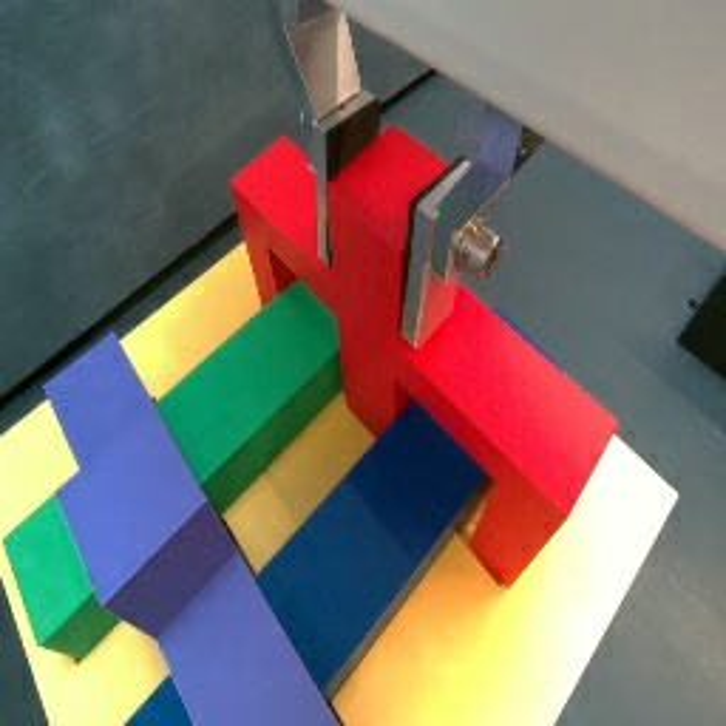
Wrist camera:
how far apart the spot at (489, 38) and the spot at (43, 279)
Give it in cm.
31.4 cm
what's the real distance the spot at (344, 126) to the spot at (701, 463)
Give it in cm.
25.8 cm
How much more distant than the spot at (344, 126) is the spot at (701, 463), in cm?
12.7 cm
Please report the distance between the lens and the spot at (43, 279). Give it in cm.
28.7 cm
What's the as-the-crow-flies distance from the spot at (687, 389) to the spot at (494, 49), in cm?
28.4 cm
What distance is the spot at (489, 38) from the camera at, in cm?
6.7 cm
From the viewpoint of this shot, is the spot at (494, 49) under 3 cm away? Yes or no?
No
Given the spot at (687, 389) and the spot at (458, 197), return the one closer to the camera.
The spot at (458, 197)
